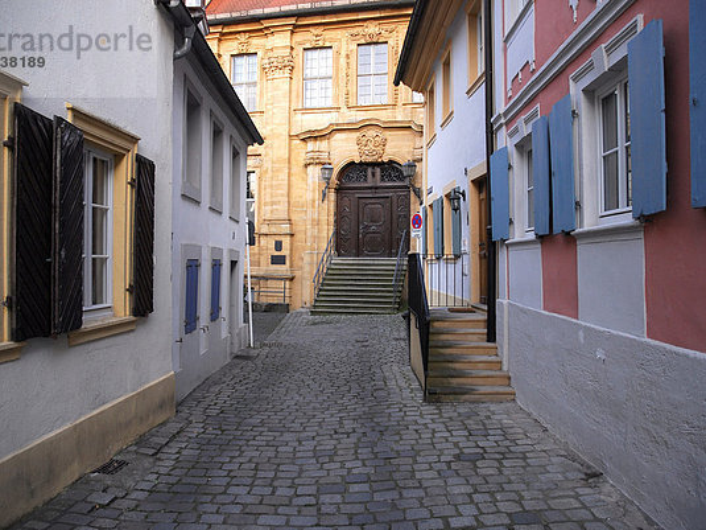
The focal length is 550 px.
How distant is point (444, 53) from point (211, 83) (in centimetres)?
553

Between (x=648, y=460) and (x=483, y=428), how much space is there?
2153 millimetres

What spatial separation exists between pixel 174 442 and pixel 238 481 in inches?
50.8

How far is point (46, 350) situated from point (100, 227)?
4.64 ft

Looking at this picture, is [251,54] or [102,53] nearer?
[102,53]

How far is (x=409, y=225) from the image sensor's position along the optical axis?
19.0m

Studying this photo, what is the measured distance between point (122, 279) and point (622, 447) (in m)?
4.42

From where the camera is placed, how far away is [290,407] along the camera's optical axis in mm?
6587

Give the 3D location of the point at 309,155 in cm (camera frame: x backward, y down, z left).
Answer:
(-1939, -389, 155)

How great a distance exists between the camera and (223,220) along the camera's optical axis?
9.71m

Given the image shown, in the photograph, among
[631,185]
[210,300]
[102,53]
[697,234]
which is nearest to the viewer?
[697,234]

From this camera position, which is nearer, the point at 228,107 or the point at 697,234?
the point at 697,234

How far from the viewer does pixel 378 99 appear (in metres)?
19.3

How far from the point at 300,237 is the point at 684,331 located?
660 inches

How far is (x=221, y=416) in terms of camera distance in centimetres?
621

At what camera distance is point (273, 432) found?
5.59m

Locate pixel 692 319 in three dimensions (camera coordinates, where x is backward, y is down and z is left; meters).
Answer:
(-3.10, 0.31, -1.92)

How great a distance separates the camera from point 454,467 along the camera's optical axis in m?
4.52

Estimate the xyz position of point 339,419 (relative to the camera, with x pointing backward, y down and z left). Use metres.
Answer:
(-6.02, 1.70, 0.15)

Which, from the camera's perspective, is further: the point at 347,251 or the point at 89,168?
the point at 347,251

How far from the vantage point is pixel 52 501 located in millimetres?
3809

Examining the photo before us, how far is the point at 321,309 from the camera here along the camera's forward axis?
53.1ft

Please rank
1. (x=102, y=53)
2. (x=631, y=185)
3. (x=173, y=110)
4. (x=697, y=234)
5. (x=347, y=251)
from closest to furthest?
(x=697, y=234)
(x=631, y=185)
(x=102, y=53)
(x=173, y=110)
(x=347, y=251)
